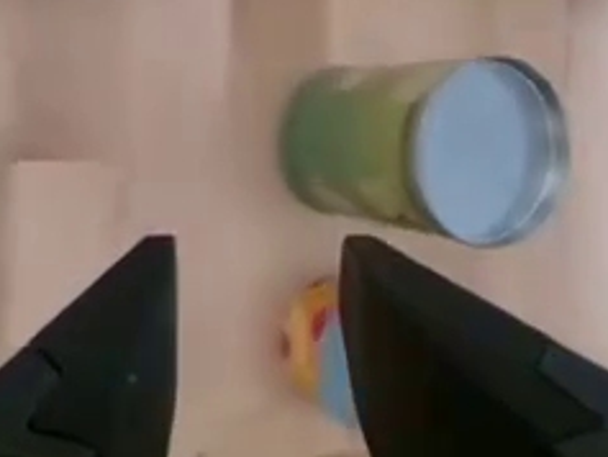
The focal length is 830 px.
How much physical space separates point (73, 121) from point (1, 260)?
0.06m

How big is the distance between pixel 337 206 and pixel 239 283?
0.05 meters

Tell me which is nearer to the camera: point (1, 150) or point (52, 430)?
point (52, 430)

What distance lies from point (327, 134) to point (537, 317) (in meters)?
0.17

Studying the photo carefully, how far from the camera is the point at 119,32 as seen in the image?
32.1 cm

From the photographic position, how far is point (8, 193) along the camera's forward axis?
12.02 inches

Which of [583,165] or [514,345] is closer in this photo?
[514,345]

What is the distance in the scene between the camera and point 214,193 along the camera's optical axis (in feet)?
1.14

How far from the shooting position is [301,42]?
0.36 meters

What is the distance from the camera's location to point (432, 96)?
0.934 feet

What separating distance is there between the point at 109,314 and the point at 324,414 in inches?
12.29

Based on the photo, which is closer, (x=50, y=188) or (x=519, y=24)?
(x=50, y=188)

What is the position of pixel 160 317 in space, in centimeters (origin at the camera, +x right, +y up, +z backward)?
(-1.5, -0.9, -8.5)

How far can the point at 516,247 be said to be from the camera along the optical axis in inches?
17.01

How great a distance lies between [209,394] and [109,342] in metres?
0.29

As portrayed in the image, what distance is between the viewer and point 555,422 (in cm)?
6.8

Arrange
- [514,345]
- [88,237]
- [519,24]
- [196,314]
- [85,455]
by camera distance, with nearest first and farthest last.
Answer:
[85,455]
[514,345]
[88,237]
[196,314]
[519,24]

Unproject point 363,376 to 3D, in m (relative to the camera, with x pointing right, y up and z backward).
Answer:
(0.006, -0.016, -0.094)

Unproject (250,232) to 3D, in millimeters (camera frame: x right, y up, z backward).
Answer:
(-24, -1, -358)

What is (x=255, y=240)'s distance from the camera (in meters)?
0.36

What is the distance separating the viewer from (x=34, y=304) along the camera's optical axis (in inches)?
12.39

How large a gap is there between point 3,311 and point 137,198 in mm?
68

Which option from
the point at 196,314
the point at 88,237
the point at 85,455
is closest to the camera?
the point at 85,455
